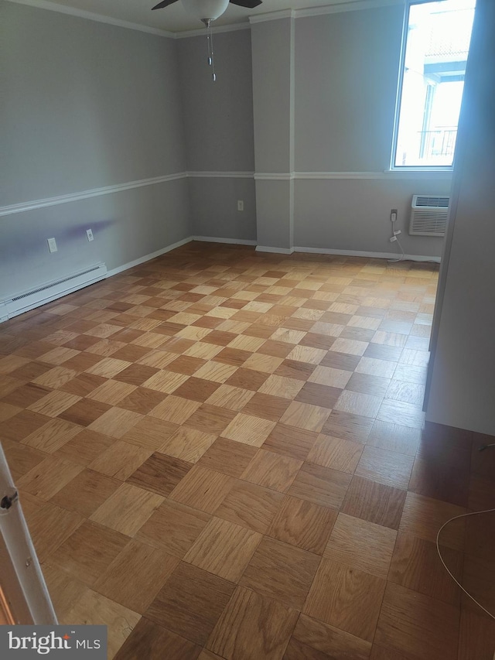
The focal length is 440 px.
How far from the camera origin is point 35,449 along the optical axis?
6.64 ft

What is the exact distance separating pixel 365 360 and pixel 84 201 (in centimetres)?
288

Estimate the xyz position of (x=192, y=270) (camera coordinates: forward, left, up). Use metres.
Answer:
(4.49, 0.56, 0.61)

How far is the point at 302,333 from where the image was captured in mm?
3035

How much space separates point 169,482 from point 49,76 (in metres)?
3.33

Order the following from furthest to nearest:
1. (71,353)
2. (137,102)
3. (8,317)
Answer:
(137,102) → (8,317) → (71,353)

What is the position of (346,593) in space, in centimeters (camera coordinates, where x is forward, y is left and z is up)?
(135, -30, -81)

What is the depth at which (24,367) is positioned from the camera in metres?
2.75

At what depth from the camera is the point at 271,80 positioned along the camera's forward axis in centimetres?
423

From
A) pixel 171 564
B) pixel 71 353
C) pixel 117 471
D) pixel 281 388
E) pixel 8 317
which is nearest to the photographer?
pixel 171 564

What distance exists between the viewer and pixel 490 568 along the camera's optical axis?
1.40m

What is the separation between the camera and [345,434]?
2.05m

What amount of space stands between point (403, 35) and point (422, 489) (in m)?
3.79

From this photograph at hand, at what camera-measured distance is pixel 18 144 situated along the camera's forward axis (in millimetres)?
3314

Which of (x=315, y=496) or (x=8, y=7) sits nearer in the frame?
(x=315, y=496)

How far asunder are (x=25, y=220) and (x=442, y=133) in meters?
3.66

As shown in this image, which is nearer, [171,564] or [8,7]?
[171,564]

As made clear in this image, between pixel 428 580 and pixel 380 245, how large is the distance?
364cm

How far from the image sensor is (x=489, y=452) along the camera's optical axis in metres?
1.90

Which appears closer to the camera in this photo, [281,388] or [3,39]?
[281,388]

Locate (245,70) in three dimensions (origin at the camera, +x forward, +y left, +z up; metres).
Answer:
(4.49, 0.02, 2.66)

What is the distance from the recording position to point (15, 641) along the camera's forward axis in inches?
26.1

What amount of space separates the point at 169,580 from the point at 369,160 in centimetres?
401
